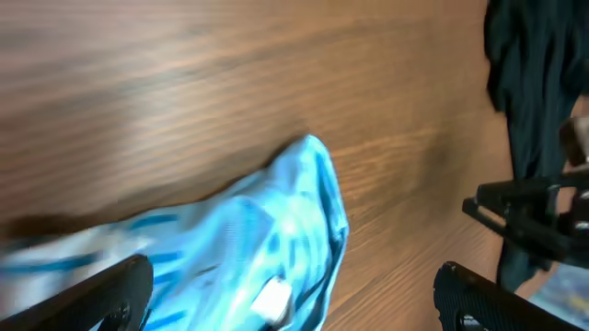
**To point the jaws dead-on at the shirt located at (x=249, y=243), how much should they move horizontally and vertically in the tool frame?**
left by 3.3 cm, down by 7.1 cm

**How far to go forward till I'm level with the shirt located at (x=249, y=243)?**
9.7 cm

